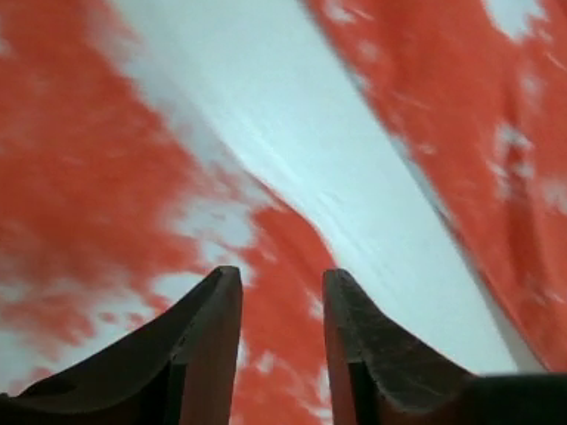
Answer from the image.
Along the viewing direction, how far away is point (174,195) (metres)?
Around 0.197 m.

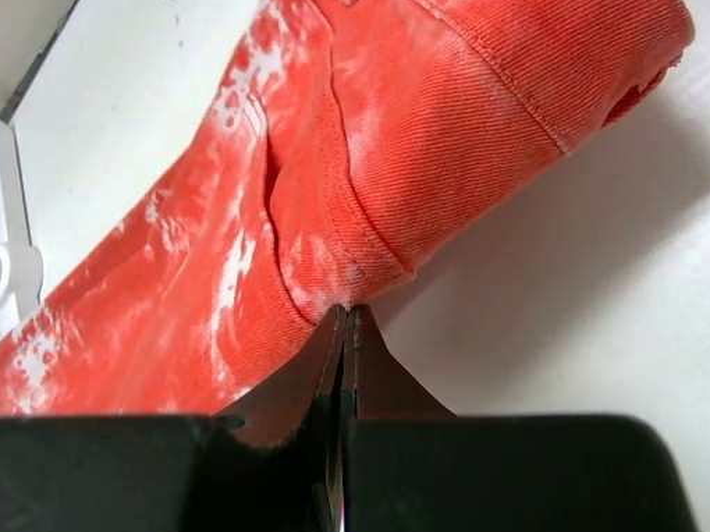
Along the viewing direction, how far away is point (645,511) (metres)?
Around 0.030 m.

